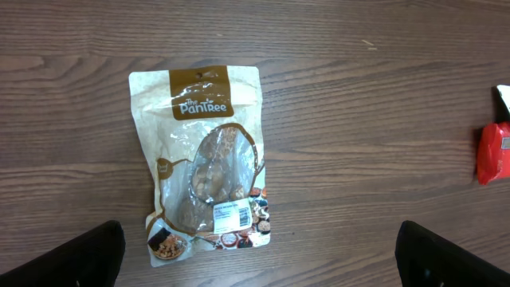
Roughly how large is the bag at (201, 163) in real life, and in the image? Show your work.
Real size ~ 21.6 cm
Opposite edges: (194, 69), (208, 249)
Size in the image = sqrt((208 - 194)**2 + (249 - 69)**2) = 181 px
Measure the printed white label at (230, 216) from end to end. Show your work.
Real size ~ 4.6 cm
Opposite edges: (213, 220), (250, 212)
Size in the image = sqrt((250 - 213)**2 + (220 - 212)**2) = 38 px
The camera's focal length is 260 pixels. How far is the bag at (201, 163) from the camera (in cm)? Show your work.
Depth = focal length * real size / size in the image = 260 * 21.6 / 181 = 31.0 cm
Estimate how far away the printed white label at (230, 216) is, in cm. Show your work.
Depth = focal length * real size / size in the image = 260 * 4.6 / 38 = 31.5 cm
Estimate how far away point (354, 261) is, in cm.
37.6
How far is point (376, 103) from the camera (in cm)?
37.2
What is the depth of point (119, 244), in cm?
9.3
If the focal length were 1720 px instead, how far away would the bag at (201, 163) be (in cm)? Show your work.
Depth = focal length * real size / size in the image = 1720 * 21.6 / 181 = 205.3 cm
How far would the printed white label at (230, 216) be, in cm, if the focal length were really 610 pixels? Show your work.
Depth = focal length * real size / size in the image = 610 * 4.6 / 38 = 73.8 cm
